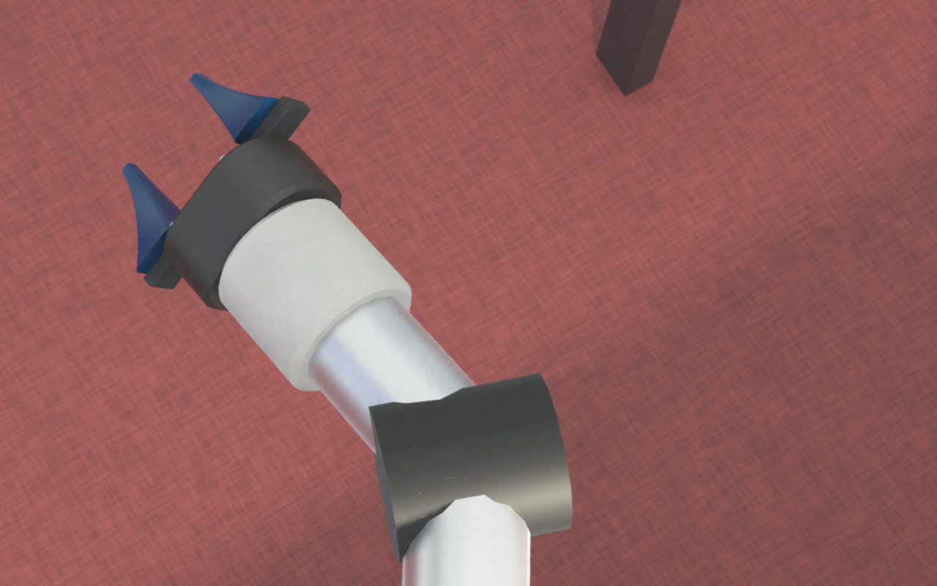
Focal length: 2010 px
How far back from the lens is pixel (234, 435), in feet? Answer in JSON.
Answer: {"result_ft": 5.9}
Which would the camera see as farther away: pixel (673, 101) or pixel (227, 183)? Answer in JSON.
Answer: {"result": "pixel (673, 101)"}
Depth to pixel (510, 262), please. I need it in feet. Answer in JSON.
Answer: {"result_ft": 6.1}
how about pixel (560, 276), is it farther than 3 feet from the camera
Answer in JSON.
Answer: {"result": true}
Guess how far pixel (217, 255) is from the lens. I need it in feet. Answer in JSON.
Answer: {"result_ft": 2.6}
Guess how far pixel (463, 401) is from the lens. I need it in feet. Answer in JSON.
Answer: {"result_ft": 2.4}
